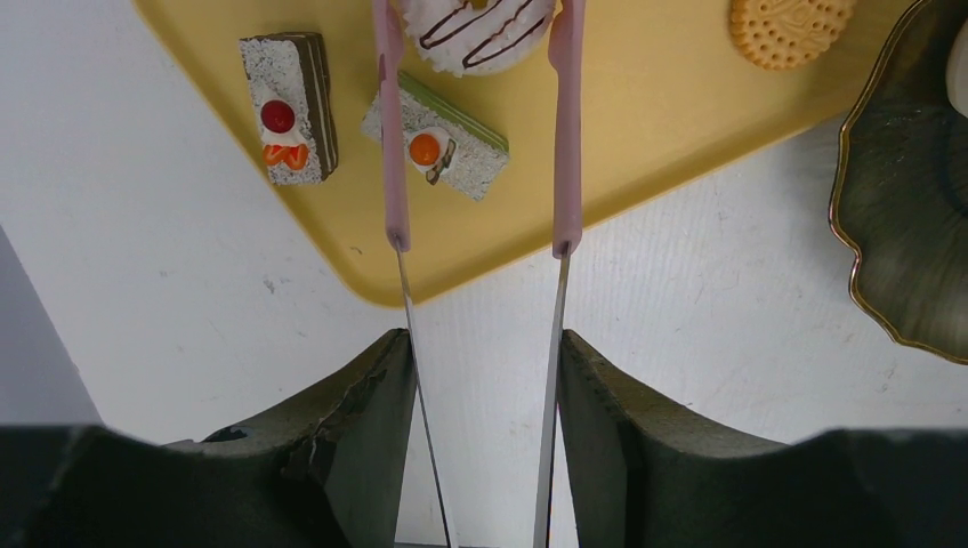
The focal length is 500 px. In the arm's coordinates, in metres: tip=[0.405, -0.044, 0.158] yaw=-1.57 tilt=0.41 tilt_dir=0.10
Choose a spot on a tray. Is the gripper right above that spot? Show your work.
Tray: pixel (684, 109)
Spot straight below the gripper: (500, 201)
Gap right in the image ~ 0.089 m
Gap up in the image ~ 0.049 m
Image right, in the arm's axes = (cos(yaw), sin(yaw)) = (cos(-1.57), sin(-1.57)) = (0.001, -1.000)
Image up, in the arm's axes = (-sin(yaw), cos(yaw)) = (1.000, 0.001)
Move = gap right * image right + gap up * image up = 0.089 * (0.001, -1.000) + 0.049 * (1.000, 0.001) = (0.049, -0.089) m
Goal = tip + move = (0.405, -0.044) + (0.049, -0.089) = (0.454, -0.133) m
Length of the move = sqrt(0.049**2 + (-0.089)**2) = 0.102 m
Lined up (within 0.02 m)? 0.102 >= 0.02, so no
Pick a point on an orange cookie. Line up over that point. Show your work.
Orange cookie: pixel (784, 31)
Spot straight below the gripper: (500, 201)
Gap right in the image ~ 0.122 m
Gap up in the image ~ 0.084 m
Image right, in the arm's axes = (cos(yaw), sin(yaw)) = (cos(-1.57), sin(-1.57)) = (0.001, -1.000)
Image up, in the arm's axes = (-sin(yaw), cos(yaw)) = (1.000, 0.001)
Move = gap right * image right + gap up * image up = 0.122 * (0.001, -1.000) + 0.084 * (1.000, 0.001) = (0.084, -0.122) m
Goal = tip + move = (0.405, -0.044) + (0.084, -0.122) = (0.489, -0.166) m
Length of the move = sqrt(0.084**2 + (-0.122)**2) = 0.148 m
Lined up before moving (within 0.02 m)? 0.148 >= 0.02, so no
